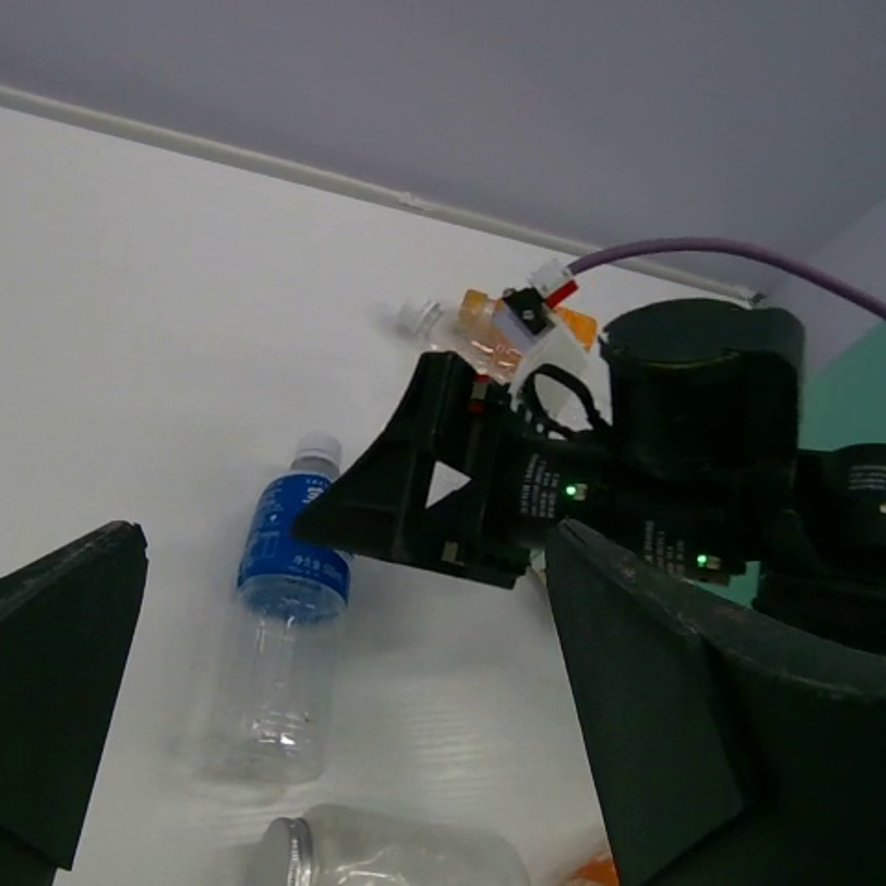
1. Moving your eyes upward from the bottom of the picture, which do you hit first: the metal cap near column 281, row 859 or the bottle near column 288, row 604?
the metal cap
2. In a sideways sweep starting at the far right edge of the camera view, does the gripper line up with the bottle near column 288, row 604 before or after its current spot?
after
